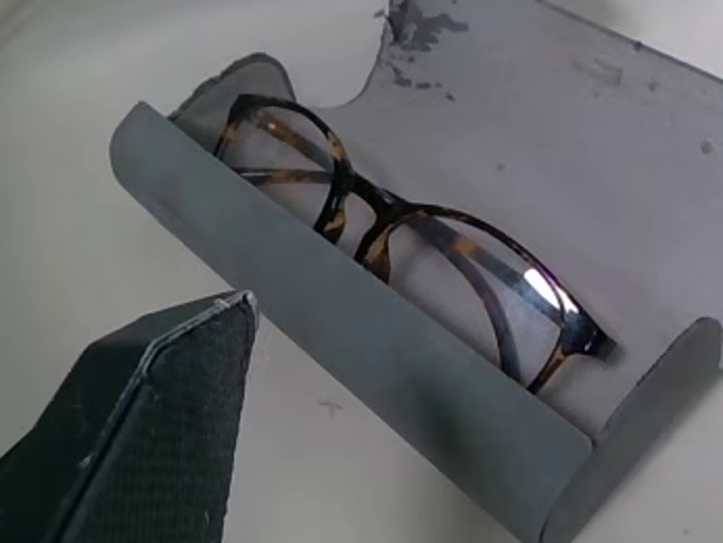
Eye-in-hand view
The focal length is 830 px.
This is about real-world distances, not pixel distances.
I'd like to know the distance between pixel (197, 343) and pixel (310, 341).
about 10 cm
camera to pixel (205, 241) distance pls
about 21 cm
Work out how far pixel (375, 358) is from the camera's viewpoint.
about 17 cm
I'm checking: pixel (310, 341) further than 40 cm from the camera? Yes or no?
no
